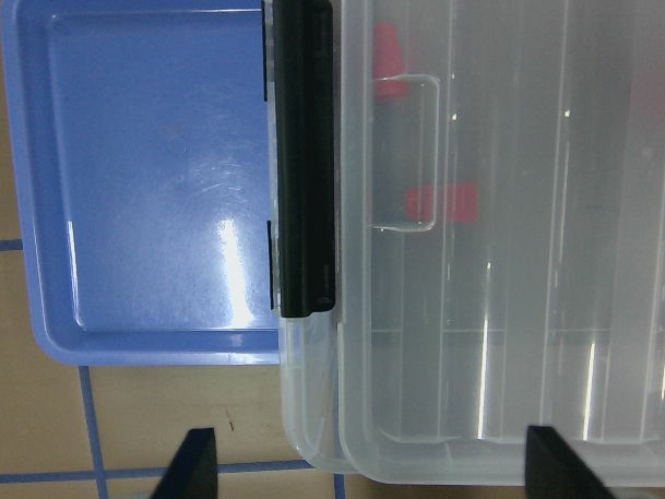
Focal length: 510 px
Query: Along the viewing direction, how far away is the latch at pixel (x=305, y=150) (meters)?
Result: approximately 0.281m
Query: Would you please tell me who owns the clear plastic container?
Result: I'm sorry, I can't tell who owns it from the photo.
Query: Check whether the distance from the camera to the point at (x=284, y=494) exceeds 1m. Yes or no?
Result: no
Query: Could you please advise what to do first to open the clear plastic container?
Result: Gently unclip the black latch.
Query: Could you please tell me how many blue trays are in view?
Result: There is one blue tray.
